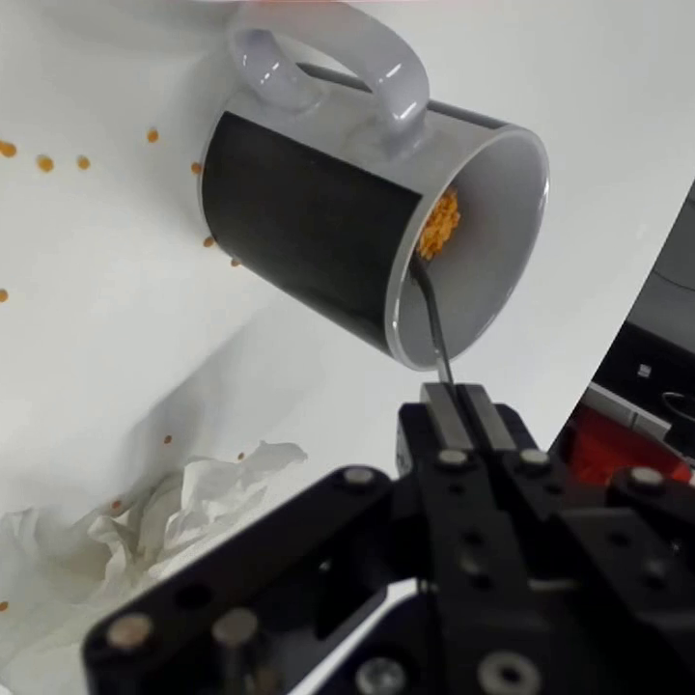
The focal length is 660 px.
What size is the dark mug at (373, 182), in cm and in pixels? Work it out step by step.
Real size ~ 12.8 cm
Endpoints: (233, 95), (521, 275)
Size in pixels = sqrt((521 - 233)**2 + (275 - 95)**2) = 340 px
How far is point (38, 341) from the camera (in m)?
0.232
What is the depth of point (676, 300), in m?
2.228
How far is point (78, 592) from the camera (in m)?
0.273
